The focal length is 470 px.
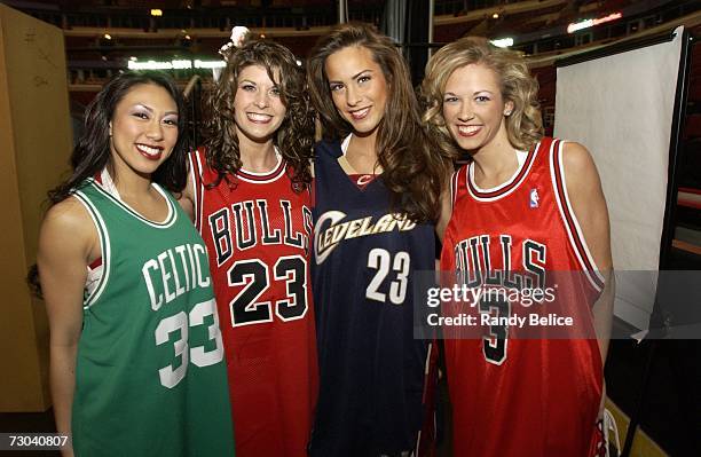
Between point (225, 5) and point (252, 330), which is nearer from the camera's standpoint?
point (252, 330)

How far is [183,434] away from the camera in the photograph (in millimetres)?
1641

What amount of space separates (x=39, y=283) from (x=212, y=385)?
658 millimetres

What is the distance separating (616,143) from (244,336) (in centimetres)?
181

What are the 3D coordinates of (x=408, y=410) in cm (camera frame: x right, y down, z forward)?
(23, 72, 189)

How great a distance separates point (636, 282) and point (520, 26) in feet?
82.8

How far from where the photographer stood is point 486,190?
1.76 m

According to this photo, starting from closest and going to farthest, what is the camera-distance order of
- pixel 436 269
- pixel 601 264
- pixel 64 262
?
pixel 64 262 < pixel 601 264 < pixel 436 269

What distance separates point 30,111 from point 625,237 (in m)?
3.47

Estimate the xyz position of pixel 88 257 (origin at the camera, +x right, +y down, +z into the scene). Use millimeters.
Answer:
(-753, 82, 1366)

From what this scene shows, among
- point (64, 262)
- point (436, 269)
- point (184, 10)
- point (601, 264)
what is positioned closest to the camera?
point (64, 262)

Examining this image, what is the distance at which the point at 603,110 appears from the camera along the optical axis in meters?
2.23

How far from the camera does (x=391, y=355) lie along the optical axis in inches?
72.9

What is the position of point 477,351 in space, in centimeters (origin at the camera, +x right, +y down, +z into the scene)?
(47, 46, 178)

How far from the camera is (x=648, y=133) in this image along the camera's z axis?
190cm

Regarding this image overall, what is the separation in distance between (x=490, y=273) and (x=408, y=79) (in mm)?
865

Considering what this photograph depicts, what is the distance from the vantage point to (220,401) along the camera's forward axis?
174cm

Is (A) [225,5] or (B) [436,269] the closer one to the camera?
(B) [436,269]

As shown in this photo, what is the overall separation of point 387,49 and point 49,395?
3059mm

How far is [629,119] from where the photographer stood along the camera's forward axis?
2.03 metres

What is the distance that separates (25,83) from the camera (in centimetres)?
298

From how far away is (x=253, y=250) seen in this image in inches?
70.8
